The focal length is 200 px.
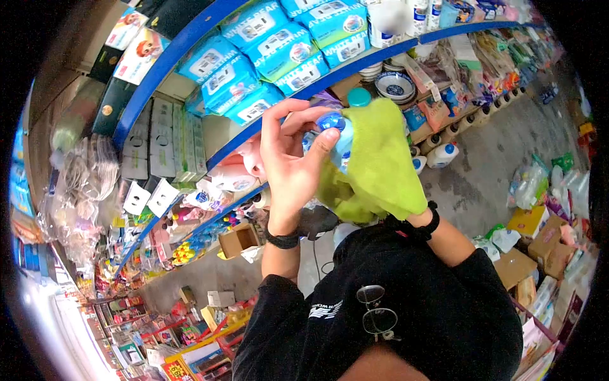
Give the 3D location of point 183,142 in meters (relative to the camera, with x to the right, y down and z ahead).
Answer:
(-0.440, -0.197, 0.567)

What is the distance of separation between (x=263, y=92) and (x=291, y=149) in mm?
377

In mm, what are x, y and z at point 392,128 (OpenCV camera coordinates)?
(99, -83, 204)

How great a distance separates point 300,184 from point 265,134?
0.06 meters

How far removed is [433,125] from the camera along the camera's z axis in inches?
40.51

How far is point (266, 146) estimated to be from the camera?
187mm

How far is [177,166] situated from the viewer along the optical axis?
51.3 cm

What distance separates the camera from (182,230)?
3.675 feet

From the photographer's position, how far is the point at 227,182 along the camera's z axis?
0.92 metres

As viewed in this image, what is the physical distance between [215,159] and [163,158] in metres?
0.20

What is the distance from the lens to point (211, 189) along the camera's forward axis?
3.039ft

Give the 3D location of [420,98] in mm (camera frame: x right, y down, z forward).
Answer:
(528, -466, 712)

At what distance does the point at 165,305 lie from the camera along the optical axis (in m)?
2.20

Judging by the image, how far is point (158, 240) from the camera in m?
1.03

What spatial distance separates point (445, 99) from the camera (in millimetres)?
955
